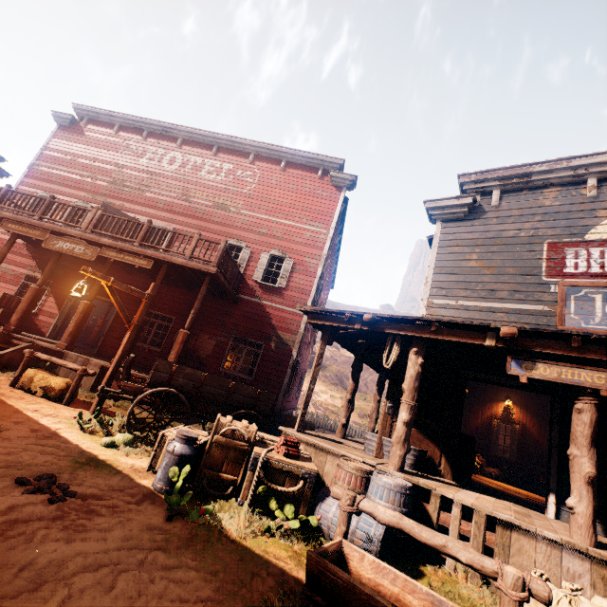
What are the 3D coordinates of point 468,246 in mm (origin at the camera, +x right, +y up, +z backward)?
(4422, 1542, -8156)

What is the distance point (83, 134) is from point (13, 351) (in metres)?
13.3

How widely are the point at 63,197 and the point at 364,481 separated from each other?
1822 centimetres

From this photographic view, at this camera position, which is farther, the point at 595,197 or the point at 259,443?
the point at 595,197

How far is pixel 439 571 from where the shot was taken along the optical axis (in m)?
4.32

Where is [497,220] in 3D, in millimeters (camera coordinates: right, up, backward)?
(5127, 2194, -8023)

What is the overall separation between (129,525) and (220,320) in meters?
9.86

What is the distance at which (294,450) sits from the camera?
182 inches

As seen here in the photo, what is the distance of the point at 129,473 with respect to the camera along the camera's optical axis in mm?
4395

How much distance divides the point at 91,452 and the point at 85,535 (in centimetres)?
234

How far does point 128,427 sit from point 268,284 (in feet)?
26.7

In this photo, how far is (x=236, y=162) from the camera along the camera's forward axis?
15297mm

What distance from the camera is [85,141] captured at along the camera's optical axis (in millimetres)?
16062

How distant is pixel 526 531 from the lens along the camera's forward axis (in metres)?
4.14

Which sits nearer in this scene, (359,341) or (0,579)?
(0,579)

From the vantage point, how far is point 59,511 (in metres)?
3.03

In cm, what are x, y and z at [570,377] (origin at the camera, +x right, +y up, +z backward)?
(396, -110, -450)

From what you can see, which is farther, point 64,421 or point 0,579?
point 64,421

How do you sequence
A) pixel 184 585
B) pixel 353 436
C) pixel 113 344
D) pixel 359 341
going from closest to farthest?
pixel 184 585 < pixel 359 341 < pixel 113 344 < pixel 353 436

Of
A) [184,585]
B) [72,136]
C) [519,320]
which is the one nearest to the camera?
[184,585]

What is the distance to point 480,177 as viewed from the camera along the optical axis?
8.43 m

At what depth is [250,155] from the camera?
603 inches

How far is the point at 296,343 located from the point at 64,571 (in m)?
10.1
